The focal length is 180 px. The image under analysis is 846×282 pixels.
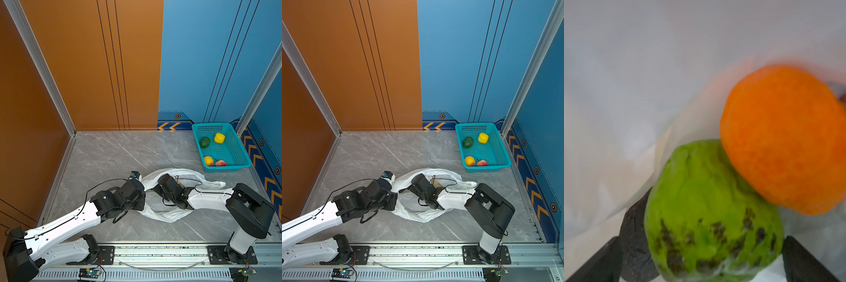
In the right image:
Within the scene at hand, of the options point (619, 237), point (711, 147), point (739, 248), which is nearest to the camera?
point (739, 248)

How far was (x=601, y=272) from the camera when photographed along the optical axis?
0.073m

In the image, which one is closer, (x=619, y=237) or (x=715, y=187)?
(x=715, y=187)

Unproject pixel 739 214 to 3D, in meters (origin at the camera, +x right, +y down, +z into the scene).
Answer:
(0.013, 0.025, 0.066)

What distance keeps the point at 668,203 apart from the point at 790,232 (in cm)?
8.2

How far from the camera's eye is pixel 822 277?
67mm

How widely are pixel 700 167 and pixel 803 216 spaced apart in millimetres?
72

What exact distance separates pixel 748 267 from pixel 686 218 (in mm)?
32

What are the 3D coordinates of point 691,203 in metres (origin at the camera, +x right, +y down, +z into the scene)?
(-0.005, 0.022, 0.066)

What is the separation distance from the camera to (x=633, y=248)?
134 mm

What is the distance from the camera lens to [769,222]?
0.071 meters

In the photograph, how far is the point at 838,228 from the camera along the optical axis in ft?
0.307

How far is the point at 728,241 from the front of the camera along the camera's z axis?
6.3 cm

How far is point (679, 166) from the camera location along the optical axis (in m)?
0.079

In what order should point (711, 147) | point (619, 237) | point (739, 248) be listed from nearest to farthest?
point (739, 248) < point (711, 147) < point (619, 237)

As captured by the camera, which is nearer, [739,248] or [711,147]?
[739,248]

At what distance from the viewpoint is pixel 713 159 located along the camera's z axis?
3.12 inches

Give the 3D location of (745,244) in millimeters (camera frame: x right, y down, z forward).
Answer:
(14, 35, 64)

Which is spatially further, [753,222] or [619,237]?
[619,237]

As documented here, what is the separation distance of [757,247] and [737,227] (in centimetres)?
1.2

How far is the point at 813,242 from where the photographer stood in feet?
0.329

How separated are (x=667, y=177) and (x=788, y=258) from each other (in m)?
0.072
